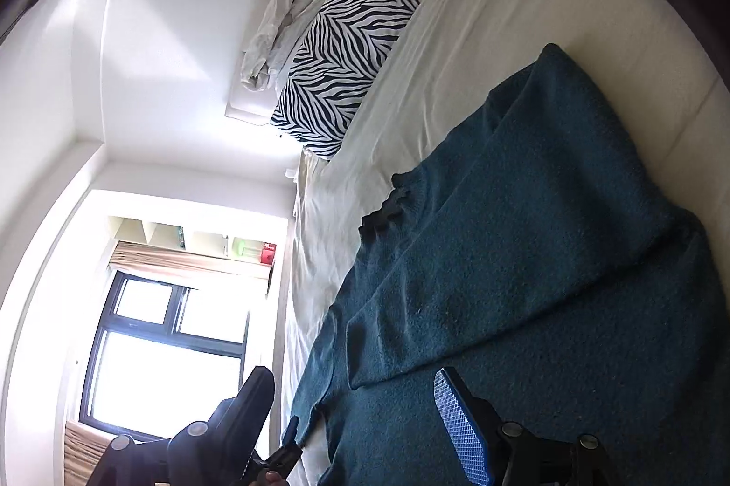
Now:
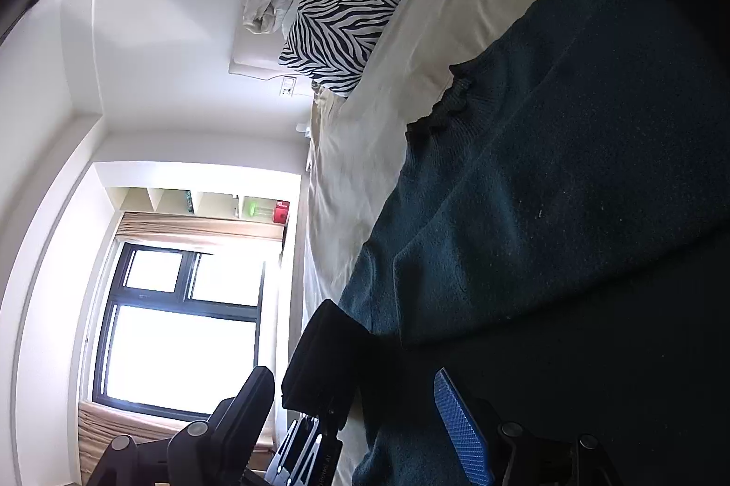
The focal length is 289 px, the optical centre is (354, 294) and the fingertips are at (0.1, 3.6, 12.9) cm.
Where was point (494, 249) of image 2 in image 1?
[399, 327]
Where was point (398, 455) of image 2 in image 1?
[348, 464]
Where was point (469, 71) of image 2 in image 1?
[405, 183]
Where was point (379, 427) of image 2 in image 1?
[337, 446]
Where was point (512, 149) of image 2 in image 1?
[415, 260]
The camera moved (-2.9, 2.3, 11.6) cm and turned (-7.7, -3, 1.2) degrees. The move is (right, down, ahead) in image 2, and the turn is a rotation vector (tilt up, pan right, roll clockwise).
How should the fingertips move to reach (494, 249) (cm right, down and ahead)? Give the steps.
In image 1: (399, 327)
Lens distortion: too large to triangulate
Depth ≈ 16.8 cm
Right of the camera ≈ 9.0 cm
Down from the camera ≈ -2.9 cm
From the fingertips = (right, down, depth) - fingertips = (9.0, -2.9, 16.8) - (0.1, 3.6, 12.9) = (8.9, -6.5, 3.9) cm
Is that point where the fingertips would close? no
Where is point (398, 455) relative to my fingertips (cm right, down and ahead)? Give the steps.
In image 1: (348, 464)
Lens distortion: too large to triangulate
Depth ≈ 24.8 cm
Right of the camera ≈ 4.3 cm
Down from the camera ≈ 15.6 cm
From the fingertips = (right, down, depth) - fingertips = (4.3, 15.6, 24.8) - (0.1, 3.6, 12.9) = (4.2, 12.0, 11.9) cm
Is that point where the fingertips would close? no
